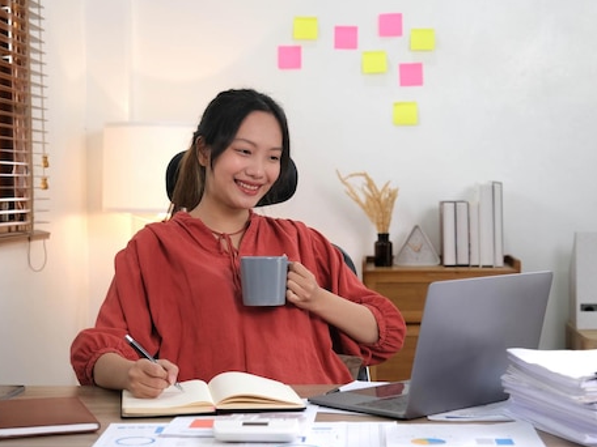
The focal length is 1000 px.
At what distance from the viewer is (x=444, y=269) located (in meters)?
3.57

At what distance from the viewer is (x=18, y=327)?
122 inches

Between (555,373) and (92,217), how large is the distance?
107 inches

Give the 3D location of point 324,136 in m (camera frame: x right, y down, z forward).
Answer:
(0.10, -0.34, 3.88)

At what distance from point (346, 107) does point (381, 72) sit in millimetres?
192

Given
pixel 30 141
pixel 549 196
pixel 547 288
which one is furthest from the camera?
pixel 549 196

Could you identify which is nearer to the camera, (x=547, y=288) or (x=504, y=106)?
(x=547, y=288)

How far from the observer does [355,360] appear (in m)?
1.97

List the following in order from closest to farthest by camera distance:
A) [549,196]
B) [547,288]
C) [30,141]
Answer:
[547,288], [30,141], [549,196]

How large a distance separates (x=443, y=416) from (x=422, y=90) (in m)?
2.54

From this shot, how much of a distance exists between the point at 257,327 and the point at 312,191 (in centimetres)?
205

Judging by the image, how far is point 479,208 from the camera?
3.63 metres

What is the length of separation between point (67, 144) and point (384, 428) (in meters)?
2.45

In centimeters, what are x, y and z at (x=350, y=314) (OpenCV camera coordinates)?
(10, 17, 191)

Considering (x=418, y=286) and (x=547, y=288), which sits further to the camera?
(x=418, y=286)

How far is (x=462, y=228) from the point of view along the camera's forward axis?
12.0 feet

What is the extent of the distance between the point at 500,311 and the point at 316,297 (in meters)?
0.43

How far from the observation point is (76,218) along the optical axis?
3.70m

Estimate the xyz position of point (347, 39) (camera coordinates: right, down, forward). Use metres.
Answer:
(0.19, -0.71, 3.86)

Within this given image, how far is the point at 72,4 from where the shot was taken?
3.69 metres

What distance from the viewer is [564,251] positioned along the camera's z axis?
3.84m

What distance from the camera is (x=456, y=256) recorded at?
3.67 meters

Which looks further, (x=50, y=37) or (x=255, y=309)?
(x=50, y=37)
